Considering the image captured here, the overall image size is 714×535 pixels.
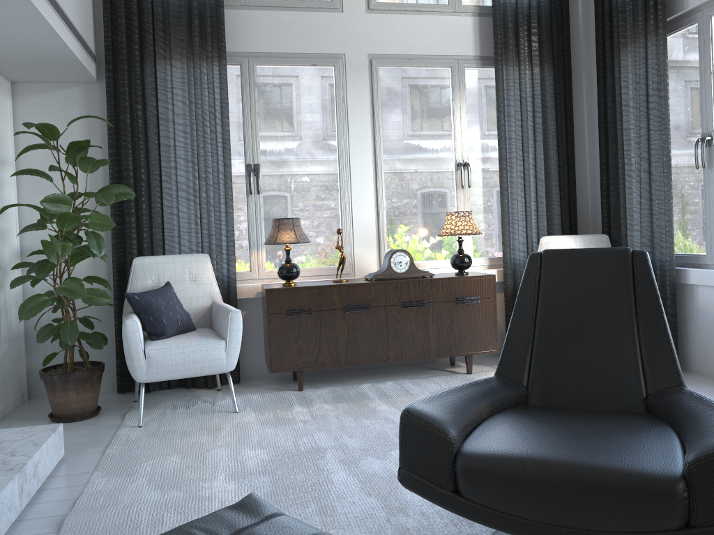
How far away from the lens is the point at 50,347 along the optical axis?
3716 mm

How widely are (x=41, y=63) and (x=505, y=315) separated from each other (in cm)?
319

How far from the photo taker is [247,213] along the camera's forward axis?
395 cm

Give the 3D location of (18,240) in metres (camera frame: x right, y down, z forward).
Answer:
(-1.99, -0.01, 3.64)

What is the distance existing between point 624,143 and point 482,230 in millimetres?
1058

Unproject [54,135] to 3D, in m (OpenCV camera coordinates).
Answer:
(-1.52, -0.54, 3.10)

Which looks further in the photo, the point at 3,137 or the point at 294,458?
the point at 3,137

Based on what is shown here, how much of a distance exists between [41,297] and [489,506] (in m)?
2.43

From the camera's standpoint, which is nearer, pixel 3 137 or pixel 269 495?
pixel 269 495

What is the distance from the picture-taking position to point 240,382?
386 cm

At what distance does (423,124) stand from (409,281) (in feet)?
3.88

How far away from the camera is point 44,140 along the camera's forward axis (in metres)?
3.10

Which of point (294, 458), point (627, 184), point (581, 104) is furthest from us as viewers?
point (581, 104)

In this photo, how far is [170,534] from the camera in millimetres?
1139

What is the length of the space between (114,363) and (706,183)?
3633 millimetres

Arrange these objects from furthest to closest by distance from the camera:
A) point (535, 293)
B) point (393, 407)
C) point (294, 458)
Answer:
1. point (393, 407)
2. point (294, 458)
3. point (535, 293)

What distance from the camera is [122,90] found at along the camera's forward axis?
3644mm

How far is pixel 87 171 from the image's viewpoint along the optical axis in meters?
3.06

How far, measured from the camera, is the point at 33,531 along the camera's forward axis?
1971 millimetres

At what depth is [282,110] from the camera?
158 inches

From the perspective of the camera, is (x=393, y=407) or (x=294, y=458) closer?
(x=294, y=458)

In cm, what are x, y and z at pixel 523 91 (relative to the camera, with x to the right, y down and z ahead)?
(112, -102, 418)

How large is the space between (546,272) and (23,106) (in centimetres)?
321
